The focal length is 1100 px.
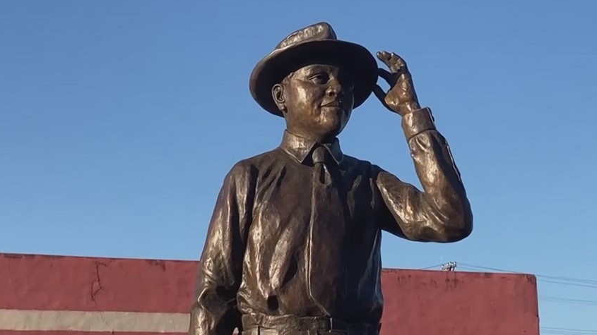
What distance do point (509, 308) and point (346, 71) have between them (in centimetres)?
1648

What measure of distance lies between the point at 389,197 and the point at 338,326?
620mm

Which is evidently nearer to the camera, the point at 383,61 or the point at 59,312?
the point at 383,61

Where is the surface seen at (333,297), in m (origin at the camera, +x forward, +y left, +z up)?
(3.97, -0.12, -0.47)

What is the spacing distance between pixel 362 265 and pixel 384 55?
902 mm

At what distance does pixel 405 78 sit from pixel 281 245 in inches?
34.0

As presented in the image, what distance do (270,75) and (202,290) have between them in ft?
3.17

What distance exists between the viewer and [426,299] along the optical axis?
19691 mm

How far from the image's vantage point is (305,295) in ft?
13.0

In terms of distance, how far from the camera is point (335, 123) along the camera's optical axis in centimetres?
430

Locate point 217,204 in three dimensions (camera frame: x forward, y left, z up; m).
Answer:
(4.30, 0.32, -0.15)

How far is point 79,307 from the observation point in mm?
17915

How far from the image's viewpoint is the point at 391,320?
1936 centimetres

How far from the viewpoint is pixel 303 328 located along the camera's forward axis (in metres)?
3.93

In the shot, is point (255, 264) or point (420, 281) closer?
point (255, 264)

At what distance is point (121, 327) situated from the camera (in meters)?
18.1

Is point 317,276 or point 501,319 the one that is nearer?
point 317,276

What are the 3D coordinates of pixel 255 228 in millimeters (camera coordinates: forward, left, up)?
(4158, 162, -232)

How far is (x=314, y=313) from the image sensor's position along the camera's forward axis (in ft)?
13.0

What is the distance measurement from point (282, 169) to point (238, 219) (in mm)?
272

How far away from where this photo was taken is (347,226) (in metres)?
4.16
